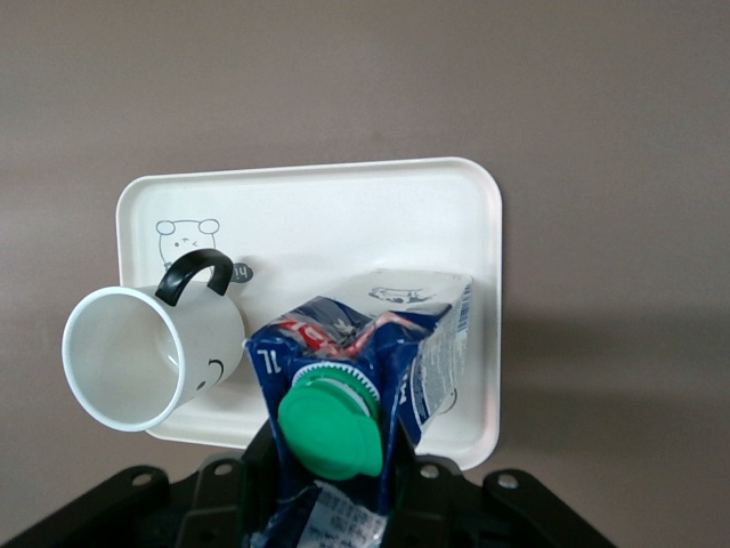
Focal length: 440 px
The cup: how wide (millimetres)? Just the number.
Answer:
79
So how far away from us is the cup in this picture (millimetres)? Just the number.
Answer:
348
Give me the depth of the tray. Give it in millimetres. Just the number.
Answer:
334
